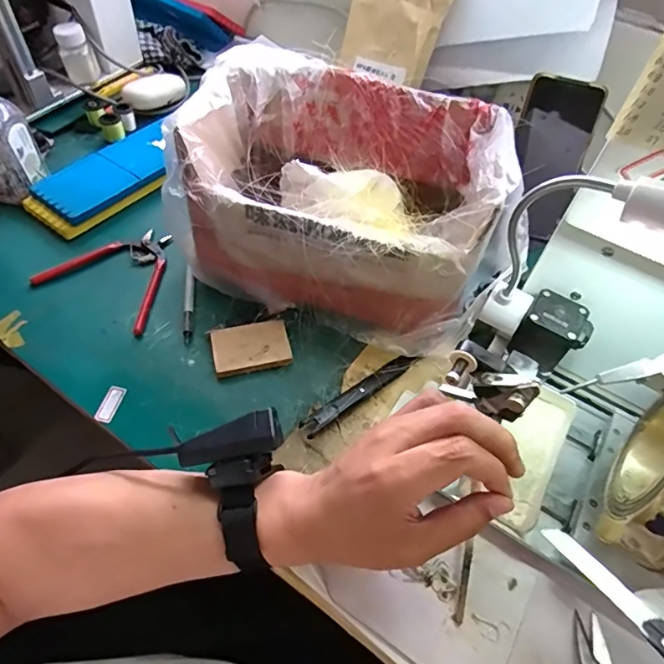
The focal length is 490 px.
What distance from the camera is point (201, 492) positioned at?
1.145 ft

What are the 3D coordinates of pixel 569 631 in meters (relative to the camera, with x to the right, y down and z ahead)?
(0.172, 0.216, 0.353)

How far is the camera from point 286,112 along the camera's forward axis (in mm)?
490

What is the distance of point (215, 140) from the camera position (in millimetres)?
462

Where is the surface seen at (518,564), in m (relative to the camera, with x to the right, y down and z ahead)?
(0.144, 0.180, 0.379)

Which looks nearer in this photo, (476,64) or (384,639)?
(384,639)

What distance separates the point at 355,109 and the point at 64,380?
1.242 ft

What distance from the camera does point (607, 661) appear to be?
1.127 ft

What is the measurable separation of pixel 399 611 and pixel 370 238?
0.29 meters

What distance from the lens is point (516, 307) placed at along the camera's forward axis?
0.41 m

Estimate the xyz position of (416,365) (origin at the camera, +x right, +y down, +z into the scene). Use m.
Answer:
(0.082, 0.033, 0.477)

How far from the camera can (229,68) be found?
0.46m

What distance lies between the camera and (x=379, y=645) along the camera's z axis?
0.35 m

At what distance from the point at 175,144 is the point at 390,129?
209 millimetres

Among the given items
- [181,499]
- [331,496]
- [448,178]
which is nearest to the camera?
[331,496]

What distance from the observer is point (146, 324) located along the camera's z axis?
1.590ft

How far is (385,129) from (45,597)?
48.9cm

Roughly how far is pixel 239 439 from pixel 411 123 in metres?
0.34

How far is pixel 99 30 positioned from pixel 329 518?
2.361ft

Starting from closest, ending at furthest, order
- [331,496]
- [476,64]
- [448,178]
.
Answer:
[331,496] → [448,178] → [476,64]

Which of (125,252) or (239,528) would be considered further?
(125,252)

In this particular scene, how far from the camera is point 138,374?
0.45 m

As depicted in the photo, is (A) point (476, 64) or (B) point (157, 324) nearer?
(B) point (157, 324)
